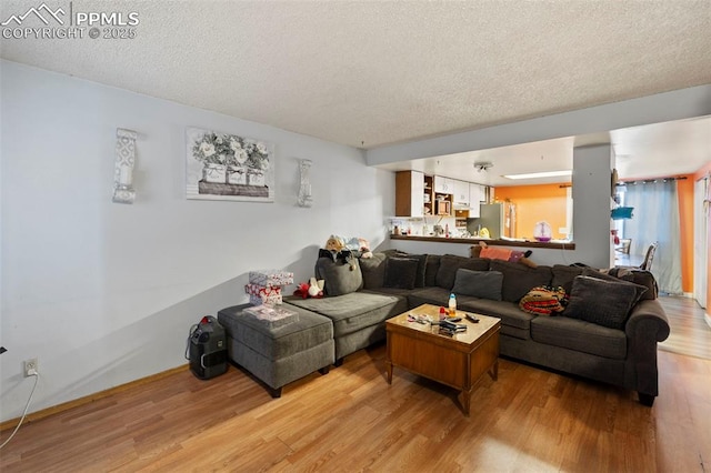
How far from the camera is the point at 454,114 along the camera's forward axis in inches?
124

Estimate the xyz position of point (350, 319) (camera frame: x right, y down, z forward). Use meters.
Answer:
(-0.05, 0.79, 3.00)

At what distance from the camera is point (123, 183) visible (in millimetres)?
2436

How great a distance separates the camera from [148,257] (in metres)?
2.66

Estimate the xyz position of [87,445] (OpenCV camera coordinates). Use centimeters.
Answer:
(-165, 129, 193)

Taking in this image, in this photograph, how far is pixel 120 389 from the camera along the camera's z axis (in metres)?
2.53

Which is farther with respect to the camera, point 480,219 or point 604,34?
point 480,219

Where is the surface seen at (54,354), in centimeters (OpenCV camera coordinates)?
(-216, 85, 225)

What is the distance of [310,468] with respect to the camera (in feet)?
5.68

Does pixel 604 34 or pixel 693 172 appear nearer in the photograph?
pixel 604 34

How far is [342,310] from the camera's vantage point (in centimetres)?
305

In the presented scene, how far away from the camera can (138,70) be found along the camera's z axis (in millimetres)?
2189

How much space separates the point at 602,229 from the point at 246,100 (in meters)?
3.79

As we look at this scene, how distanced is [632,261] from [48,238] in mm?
8140

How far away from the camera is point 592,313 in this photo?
2680 mm

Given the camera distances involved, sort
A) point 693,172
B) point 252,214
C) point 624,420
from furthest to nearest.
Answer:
point 693,172 > point 252,214 > point 624,420

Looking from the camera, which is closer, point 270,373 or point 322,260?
point 270,373

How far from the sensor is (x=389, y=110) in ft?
9.85

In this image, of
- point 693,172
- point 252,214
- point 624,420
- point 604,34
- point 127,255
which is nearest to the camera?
point 604,34

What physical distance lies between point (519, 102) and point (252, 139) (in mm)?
2608

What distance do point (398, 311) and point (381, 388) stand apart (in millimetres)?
1135

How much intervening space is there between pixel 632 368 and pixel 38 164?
453 centimetres

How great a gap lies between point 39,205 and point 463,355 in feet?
10.3
